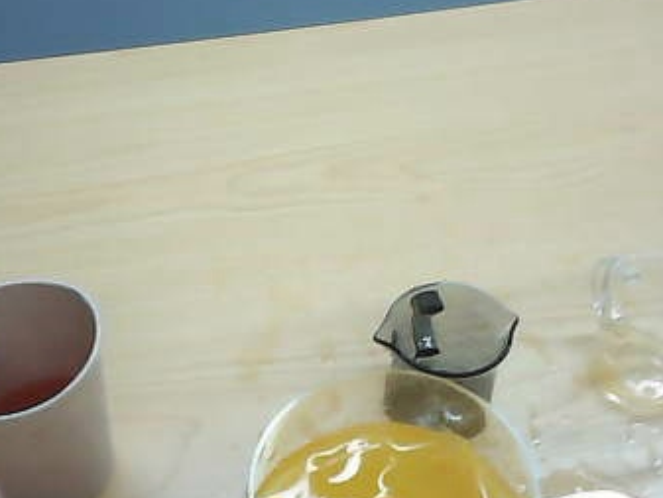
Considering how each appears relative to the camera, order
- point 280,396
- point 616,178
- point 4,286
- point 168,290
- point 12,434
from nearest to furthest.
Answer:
point 12,434, point 4,286, point 280,396, point 168,290, point 616,178

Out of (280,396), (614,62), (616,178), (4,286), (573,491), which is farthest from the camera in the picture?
(614,62)

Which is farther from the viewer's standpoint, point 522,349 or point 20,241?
point 20,241

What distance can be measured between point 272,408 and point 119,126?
0.918ft

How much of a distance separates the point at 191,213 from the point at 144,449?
18.0cm

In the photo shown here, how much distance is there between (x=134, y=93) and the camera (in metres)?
0.675

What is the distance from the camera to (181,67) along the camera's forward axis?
702 millimetres

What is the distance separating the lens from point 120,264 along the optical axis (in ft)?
1.769

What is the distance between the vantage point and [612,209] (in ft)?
1.875

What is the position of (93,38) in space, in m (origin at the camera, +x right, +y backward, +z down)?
(-0.491, -1.834, -0.434)

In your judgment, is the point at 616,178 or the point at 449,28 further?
the point at 449,28

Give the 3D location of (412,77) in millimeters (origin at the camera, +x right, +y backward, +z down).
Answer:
(61, -684, -131)

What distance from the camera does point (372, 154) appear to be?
0.616m

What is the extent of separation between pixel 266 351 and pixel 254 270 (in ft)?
0.209

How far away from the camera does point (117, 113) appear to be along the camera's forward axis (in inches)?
25.87

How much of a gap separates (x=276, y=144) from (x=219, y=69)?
0.111 meters

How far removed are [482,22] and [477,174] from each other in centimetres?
20.0

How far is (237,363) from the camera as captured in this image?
1.582 ft

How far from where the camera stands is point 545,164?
1.988 feet

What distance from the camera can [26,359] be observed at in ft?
1.355

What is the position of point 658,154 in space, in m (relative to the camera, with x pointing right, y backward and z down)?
(0.220, -0.612, -0.064)

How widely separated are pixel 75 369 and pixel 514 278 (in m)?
0.257

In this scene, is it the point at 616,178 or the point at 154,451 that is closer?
the point at 154,451
